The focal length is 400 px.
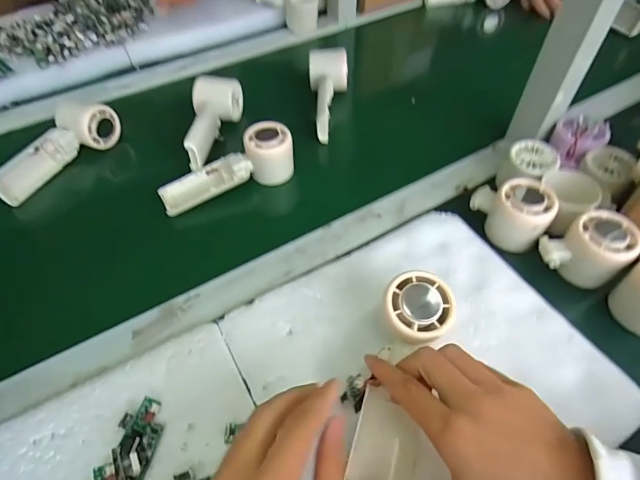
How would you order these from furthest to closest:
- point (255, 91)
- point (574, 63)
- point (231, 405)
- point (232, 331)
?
point (255, 91) → point (574, 63) → point (232, 331) → point (231, 405)

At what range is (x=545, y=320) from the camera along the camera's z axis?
36.3 centimetres

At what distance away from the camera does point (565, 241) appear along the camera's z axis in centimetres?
38.7

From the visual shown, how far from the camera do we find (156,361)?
34.0 cm

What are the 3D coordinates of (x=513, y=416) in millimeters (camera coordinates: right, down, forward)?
(111, 102, 230)

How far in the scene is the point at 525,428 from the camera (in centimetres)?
22.5

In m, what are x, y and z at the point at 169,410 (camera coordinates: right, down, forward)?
(-0.118, 0.134, 0.313)

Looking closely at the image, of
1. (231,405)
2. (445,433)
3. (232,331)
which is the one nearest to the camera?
(445,433)

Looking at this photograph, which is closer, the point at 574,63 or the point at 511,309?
the point at 511,309

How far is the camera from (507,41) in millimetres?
805

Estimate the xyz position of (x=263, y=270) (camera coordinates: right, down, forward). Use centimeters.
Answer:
(-5.8, 3.1, 40.6)

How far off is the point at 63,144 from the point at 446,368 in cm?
51.4

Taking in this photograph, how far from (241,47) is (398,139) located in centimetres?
37.1

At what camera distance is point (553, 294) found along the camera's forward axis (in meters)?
0.409

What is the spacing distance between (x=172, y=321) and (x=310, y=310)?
132 millimetres

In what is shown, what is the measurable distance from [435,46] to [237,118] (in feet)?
1.745

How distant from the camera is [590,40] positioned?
0.399 metres

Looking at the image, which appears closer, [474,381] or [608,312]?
[474,381]

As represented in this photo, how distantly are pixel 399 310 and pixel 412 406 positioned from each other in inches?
2.86

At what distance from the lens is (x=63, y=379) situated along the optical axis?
345mm

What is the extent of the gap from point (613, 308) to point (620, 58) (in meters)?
0.577

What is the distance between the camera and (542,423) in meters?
0.229

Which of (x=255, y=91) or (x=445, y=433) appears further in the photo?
(x=255, y=91)
